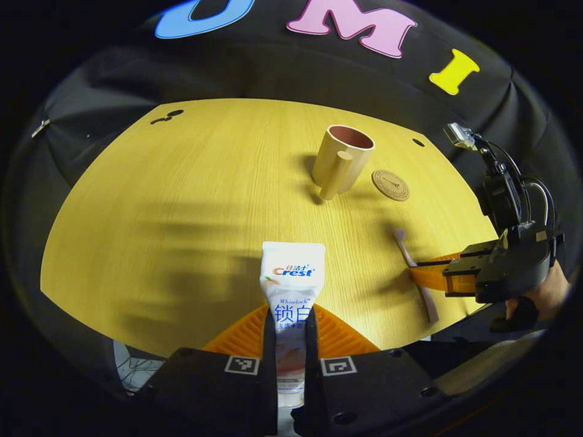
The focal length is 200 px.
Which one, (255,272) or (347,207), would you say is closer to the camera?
(255,272)

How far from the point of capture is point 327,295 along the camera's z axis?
20.6cm

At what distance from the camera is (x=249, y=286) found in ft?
0.648

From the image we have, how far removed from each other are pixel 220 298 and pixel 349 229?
0.645ft

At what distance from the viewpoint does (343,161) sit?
207 millimetres

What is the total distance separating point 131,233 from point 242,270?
17.3 centimetres

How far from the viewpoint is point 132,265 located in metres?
0.178

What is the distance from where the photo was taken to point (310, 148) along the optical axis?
375mm

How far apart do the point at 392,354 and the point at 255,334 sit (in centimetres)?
7.7

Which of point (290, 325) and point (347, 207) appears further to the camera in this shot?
point (347, 207)

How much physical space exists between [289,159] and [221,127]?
19.9cm

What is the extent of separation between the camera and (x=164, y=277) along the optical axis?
18.2cm

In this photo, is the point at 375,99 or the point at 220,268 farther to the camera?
the point at 375,99

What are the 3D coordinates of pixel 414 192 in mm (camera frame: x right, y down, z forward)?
(265, -67, 358)

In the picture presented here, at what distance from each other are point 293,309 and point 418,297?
218mm

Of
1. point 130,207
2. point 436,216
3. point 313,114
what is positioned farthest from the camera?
point 313,114

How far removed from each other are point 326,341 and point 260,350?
0.122 feet

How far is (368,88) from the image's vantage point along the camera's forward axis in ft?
1.509

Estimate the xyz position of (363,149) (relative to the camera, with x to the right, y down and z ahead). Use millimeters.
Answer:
(92, -102, 225)

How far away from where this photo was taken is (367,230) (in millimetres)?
273

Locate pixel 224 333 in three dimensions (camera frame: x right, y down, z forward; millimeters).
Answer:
(-40, 78, 92)

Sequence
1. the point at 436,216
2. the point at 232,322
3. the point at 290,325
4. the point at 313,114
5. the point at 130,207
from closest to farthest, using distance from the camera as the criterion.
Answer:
the point at 290,325, the point at 232,322, the point at 130,207, the point at 436,216, the point at 313,114

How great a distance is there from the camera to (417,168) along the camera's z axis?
0.428 m
